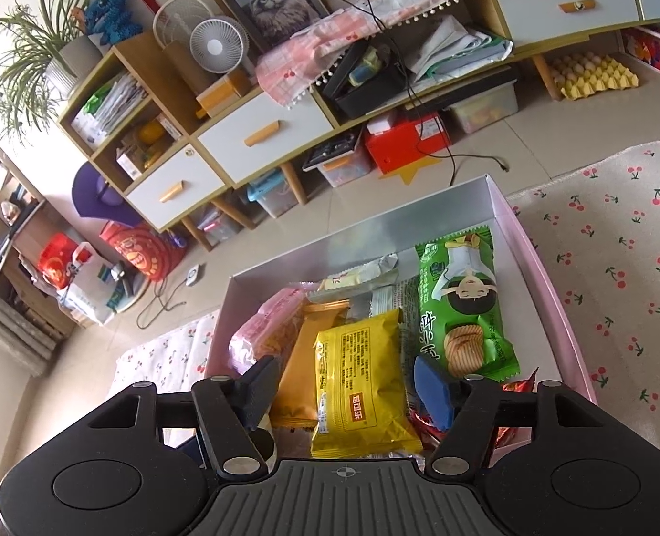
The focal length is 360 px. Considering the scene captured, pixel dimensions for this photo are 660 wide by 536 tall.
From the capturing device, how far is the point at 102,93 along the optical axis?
0.836 m

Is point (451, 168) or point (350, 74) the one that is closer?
point (350, 74)

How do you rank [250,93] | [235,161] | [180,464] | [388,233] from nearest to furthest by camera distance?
[180,464]
[388,233]
[250,93]
[235,161]

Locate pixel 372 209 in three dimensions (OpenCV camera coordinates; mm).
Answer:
(113, -159, 947)

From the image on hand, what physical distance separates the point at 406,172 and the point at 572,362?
886mm

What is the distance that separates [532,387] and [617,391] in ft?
0.219

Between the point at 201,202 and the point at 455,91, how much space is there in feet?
2.803

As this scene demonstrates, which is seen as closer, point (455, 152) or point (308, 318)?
point (308, 318)

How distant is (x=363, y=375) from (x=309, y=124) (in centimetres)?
87.2

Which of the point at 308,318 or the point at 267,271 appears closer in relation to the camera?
the point at 308,318

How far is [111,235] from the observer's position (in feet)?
4.241

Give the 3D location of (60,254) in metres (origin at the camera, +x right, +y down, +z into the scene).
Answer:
(-1.301, -0.071, 1.361)

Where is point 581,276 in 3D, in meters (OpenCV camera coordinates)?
(0.169, 0.005, 0.197)

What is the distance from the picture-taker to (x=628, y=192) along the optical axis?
0.684 ft

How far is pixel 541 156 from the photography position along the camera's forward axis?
2.379ft

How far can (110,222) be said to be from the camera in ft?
4.224

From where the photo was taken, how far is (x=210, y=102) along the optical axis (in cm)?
88.9

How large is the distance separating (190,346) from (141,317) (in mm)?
1158

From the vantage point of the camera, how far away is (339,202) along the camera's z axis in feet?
3.443

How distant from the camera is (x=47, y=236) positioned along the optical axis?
1491mm

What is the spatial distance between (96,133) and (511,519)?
1.320 meters

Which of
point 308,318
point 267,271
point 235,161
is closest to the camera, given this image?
point 308,318

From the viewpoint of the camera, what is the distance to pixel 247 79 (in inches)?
36.17
